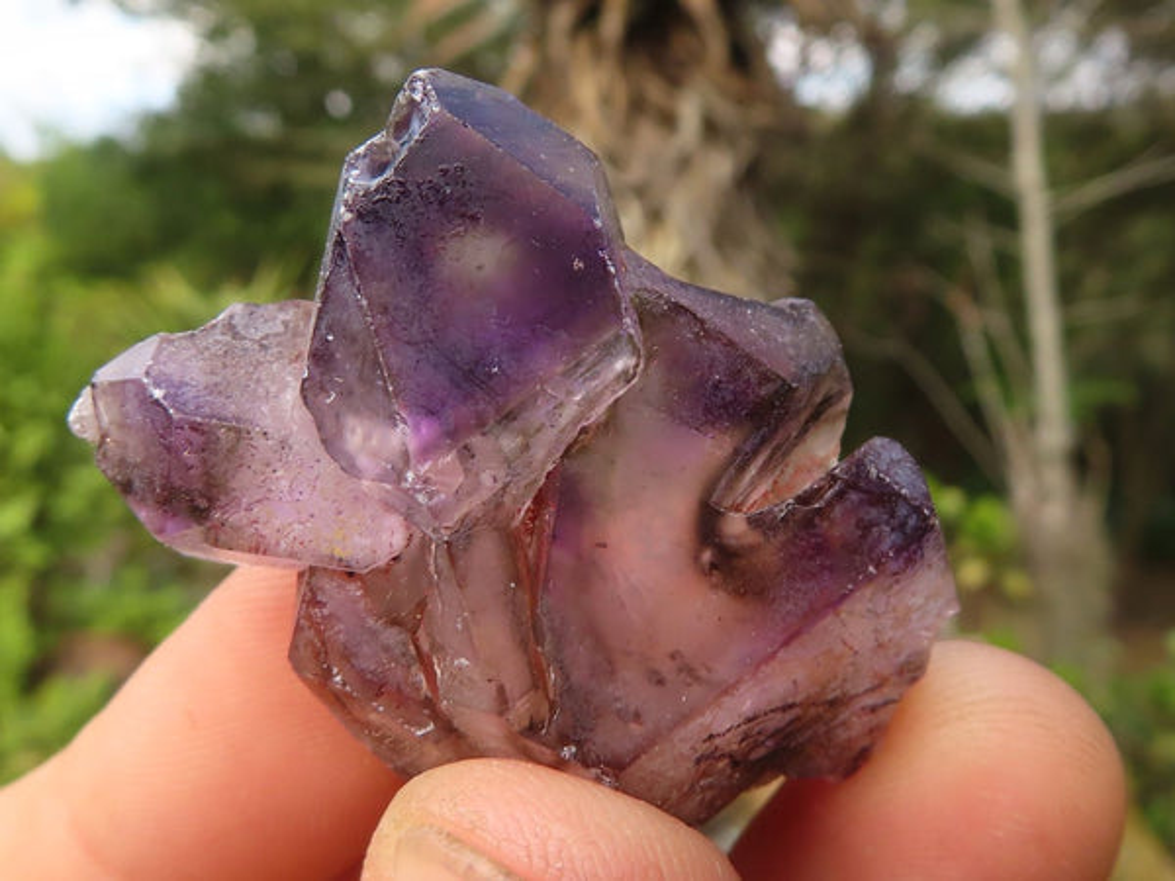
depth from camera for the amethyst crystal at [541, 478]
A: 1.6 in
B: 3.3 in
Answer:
B: 3.3 in
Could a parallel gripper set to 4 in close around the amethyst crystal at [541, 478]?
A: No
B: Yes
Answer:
B: Yes
